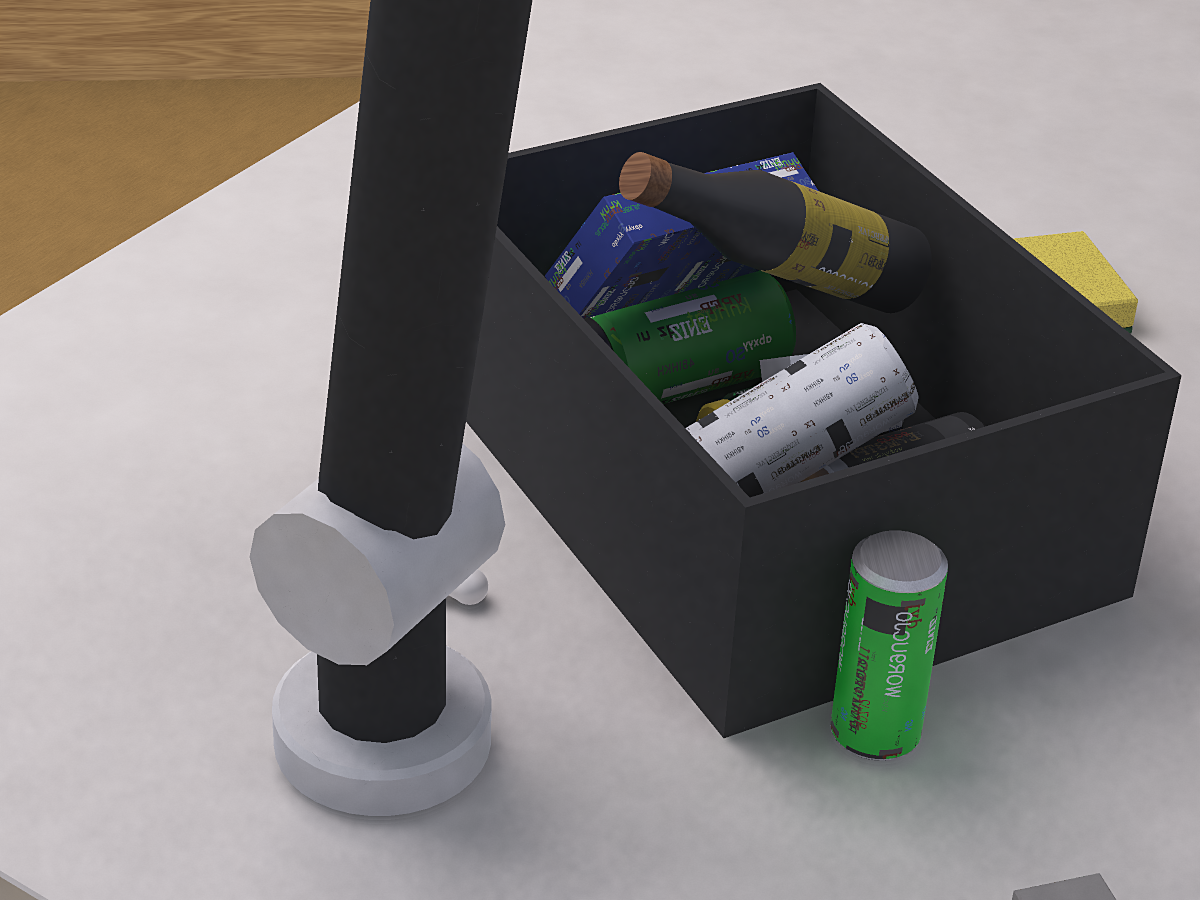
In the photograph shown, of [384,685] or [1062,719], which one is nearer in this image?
[384,685]

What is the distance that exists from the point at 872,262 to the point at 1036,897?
471 millimetres

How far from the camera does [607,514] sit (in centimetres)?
147.9

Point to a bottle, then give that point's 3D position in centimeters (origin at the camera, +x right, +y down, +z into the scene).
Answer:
[789, 230], at (11.9, -13.7, 151.6)

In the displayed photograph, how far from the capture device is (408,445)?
1218 millimetres

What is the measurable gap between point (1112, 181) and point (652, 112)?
0.38 m

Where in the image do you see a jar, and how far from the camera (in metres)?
(702, 335), 1.635 metres

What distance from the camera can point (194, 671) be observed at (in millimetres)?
1440

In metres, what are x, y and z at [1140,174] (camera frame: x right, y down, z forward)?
(0.439, -0.224, 1.968)

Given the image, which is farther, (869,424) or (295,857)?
(869,424)

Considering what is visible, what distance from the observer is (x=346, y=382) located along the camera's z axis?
1.20 m

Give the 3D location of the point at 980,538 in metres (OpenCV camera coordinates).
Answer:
(0.223, 0.052, 1.423)

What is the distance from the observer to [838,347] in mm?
1491

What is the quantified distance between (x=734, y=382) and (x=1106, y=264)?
12.59 inches

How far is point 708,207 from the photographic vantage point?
149.4 centimetres

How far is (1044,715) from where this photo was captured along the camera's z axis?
1.44 meters

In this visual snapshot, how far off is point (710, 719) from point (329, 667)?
0.23 m

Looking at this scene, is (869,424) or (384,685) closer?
(384,685)

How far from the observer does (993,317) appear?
5.180 ft
